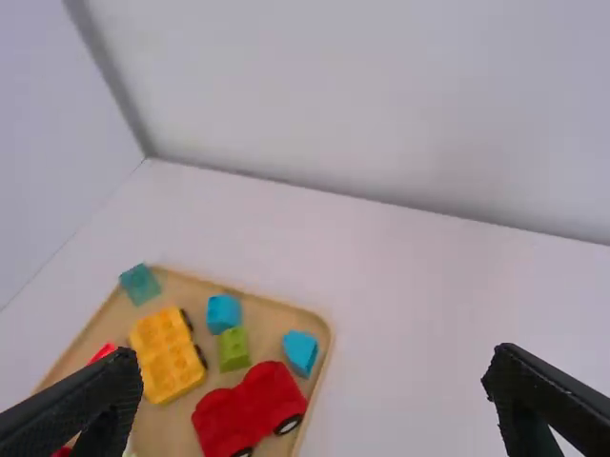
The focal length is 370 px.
<question>Tell me which way, left or right, the TCP should go for the red wheeled block located at [250, 410].</question>
<answer>left</answer>
<question>Lateral offset, tool tip to the teal block located at [141, 284], in meters? Just the number. Use signs: + is right.</question>
<answer>-0.200</answer>
<question>How far is the teal block located at [141, 284] beyond where the jaws currently end, along the gripper axis, in meters? Just the number.</question>
<answer>0.291</answer>
<question>How far away is the blue block located at [224, 312] from the hand's fingertips, in meters? Just the number.</question>
<answer>0.313</answer>
<question>How far are the tips of the gripper jaws from the green block located at [235, 349], in meters? Just the number.</question>
<answer>0.291</answer>
<question>How far are the gripper fingertips from the yellow wheeled block located at [164, 353], in meters? Just the number.</question>
<answer>0.322</answer>
<question>What's the z-distance of the red wheeled block located at [250, 410] from the camera, in meters? Just the number.</question>
<answer>0.326</answer>
